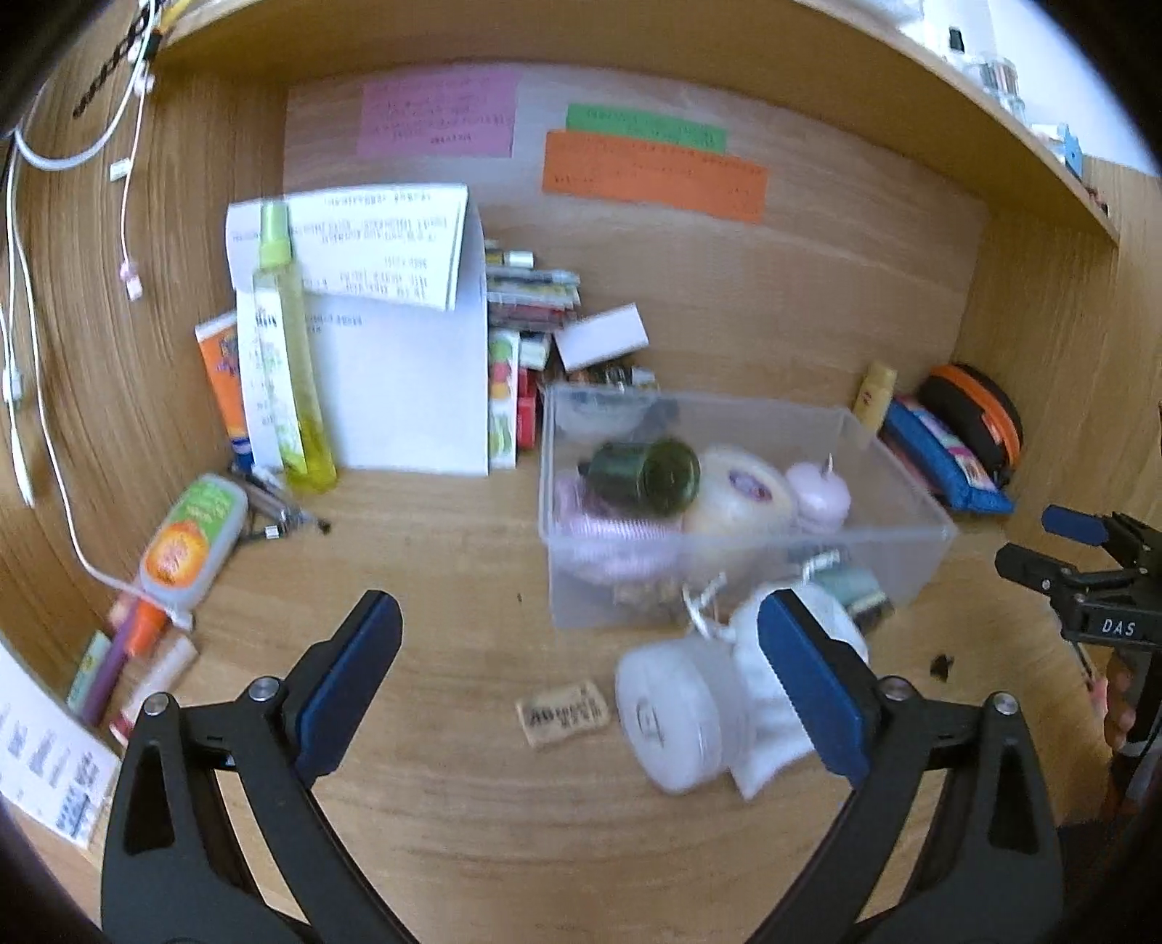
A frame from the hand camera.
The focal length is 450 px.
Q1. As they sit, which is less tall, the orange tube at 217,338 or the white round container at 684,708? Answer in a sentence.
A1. The white round container is less tall.

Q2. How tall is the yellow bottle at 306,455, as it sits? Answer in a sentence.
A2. I'd say 20cm.

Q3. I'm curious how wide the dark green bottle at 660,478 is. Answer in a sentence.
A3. It measures about 4cm.

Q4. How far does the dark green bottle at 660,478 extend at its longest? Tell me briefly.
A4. Best guess, 6cm.

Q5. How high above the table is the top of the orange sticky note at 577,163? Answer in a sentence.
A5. It reaches 26cm.

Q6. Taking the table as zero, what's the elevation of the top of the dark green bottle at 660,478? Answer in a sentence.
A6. Its top is 9cm up.

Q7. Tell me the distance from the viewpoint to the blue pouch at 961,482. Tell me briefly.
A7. 30cm or so.

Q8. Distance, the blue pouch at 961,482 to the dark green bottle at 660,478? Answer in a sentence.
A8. They're about 33cm apart.

